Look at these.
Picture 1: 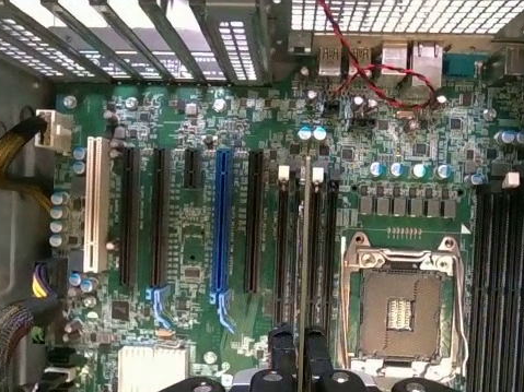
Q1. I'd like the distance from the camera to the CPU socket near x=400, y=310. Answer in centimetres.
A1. Roughly 27 cm.

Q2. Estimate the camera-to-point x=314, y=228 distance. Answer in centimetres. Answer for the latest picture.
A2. About 27 cm from the camera.

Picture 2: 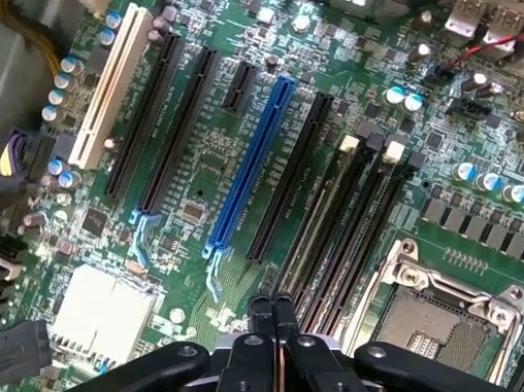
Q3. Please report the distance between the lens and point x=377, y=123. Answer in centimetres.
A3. The camera is 20 cm from point x=377, y=123.

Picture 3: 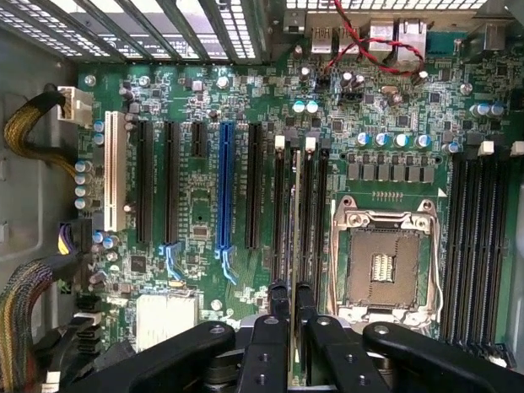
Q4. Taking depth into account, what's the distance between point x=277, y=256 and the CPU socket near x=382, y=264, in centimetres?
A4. They're about 8 cm apart.

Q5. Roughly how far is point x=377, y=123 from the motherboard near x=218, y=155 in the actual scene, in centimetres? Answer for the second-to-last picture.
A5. The distance is about 8 cm.

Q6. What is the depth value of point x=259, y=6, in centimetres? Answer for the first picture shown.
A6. That's 17 cm.

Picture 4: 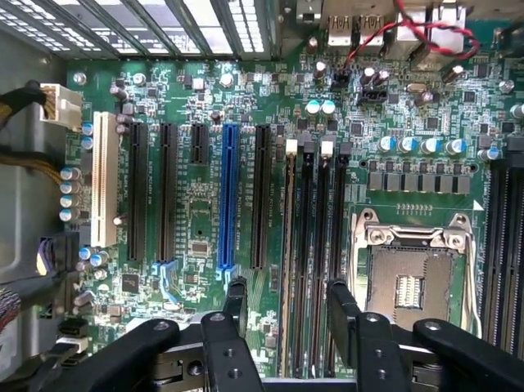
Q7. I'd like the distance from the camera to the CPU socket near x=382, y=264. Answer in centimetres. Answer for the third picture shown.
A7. 24 cm or so.

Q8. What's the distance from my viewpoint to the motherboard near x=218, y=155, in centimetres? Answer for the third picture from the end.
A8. The camera is 21 cm from the motherboard near x=218, y=155.

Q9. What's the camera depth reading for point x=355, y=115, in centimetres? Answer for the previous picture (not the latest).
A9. Looks like 23 cm.

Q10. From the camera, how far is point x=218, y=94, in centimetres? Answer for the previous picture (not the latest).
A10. Around 24 cm.

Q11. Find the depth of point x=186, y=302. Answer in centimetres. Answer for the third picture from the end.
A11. Point x=186, y=302 sits about 21 cm away.

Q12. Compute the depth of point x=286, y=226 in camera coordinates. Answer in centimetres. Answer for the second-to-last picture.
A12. 24 cm from the camera.

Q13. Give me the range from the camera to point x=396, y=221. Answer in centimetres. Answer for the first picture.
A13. Approximately 27 cm.

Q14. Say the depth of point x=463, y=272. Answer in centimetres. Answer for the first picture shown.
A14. It's roughly 27 cm from the lens.

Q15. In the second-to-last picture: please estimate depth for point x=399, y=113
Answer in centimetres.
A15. Estimated at 23 cm.

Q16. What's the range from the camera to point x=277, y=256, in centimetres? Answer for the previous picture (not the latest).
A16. Approximately 24 cm.

